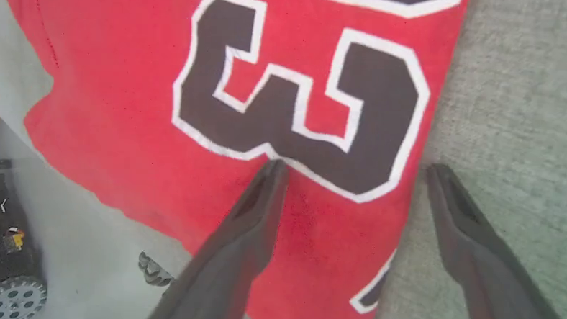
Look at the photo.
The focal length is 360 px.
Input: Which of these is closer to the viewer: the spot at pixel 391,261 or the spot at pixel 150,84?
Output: spot at pixel 391,261
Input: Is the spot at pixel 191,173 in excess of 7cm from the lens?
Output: Yes
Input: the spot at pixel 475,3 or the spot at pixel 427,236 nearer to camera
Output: spot at pixel 475,3
